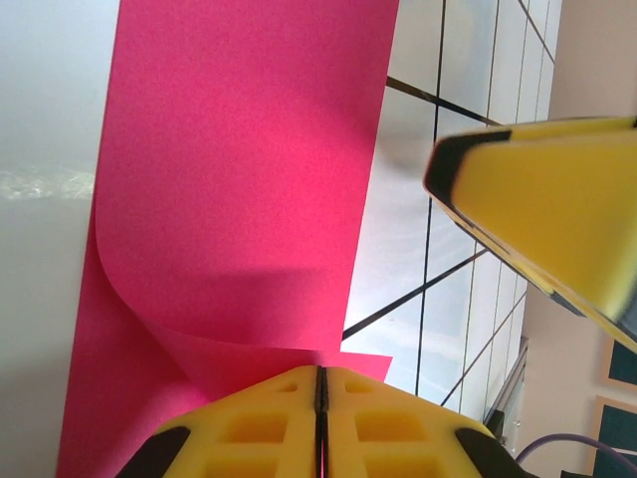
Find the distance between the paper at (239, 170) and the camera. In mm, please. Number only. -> 102
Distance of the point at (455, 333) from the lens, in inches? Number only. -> 11.2
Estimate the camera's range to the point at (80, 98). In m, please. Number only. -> 0.070
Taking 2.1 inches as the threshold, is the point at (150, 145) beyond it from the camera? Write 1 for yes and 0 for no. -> 1
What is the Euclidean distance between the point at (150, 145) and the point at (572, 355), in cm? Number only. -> 70.6
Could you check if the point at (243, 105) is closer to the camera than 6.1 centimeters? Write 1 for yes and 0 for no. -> 0
